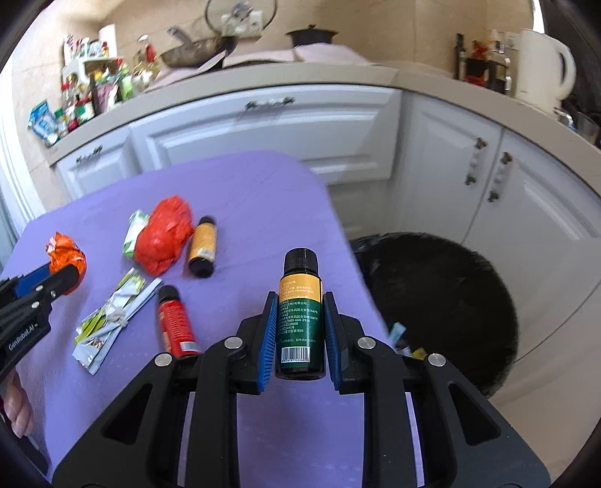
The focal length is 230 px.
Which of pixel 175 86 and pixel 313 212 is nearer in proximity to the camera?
pixel 313 212

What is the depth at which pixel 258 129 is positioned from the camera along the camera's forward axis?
1.763 feet

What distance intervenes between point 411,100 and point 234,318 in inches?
27.92

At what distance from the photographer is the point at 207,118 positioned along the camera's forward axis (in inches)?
19.14

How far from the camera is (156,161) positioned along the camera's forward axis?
1.704 feet

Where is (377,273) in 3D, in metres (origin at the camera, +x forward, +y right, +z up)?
(0.340, 0.117, -0.047)

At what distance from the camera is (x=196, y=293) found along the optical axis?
0.566 feet

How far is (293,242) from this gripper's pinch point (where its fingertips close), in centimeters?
8.9

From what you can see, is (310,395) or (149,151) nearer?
(310,395)

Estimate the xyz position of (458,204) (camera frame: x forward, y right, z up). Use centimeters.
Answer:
(47.9, 39.6, 9.6)

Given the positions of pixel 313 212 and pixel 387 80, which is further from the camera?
pixel 387 80

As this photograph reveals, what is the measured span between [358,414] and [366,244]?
9.34 inches

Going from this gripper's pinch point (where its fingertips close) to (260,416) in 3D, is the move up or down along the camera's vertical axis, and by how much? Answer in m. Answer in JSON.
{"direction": "down", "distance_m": 0.064}

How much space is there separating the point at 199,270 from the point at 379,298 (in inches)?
11.10

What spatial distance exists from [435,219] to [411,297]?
34.4 centimetres

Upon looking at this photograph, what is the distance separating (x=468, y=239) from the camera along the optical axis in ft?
1.530

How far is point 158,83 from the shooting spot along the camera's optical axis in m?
0.490

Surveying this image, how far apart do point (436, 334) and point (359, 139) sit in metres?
0.547

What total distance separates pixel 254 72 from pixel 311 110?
7.22 inches

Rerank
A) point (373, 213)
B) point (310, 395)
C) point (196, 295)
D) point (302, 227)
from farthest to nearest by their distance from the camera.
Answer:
point (373, 213)
point (302, 227)
point (196, 295)
point (310, 395)

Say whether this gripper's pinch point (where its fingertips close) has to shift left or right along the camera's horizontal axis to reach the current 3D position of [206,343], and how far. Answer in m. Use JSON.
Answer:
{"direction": "left", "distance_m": 0.067}

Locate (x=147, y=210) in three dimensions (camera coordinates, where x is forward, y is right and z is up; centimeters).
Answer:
(27.4, -21.8, 4.5)

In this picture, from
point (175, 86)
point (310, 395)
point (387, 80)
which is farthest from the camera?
point (387, 80)

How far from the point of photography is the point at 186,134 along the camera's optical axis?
49.9 centimetres

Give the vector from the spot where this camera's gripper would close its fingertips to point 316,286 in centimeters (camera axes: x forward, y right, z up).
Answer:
(-1.5, 0.7, 1.4)

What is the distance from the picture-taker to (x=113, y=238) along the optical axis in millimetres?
234

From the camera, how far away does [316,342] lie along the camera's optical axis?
0.313 feet
